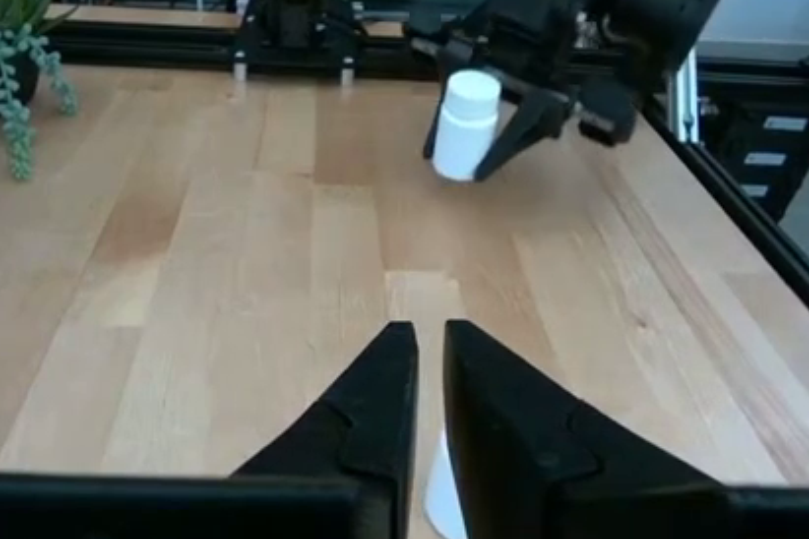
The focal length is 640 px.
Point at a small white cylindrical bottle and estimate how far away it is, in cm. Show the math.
Pixel: (465, 124)
Edges: (459, 179), (475, 70)
Apparent size = √((475 - 459)² + (179 - 70)²) = 110 px
Real size ≈ 7.5 cm
Depth = focal length × real size / apparent size = 640 × 7.5 / 110 = 43.6 cm
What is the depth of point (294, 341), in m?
0.36
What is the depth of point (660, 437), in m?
0.32
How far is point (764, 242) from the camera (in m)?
0.46
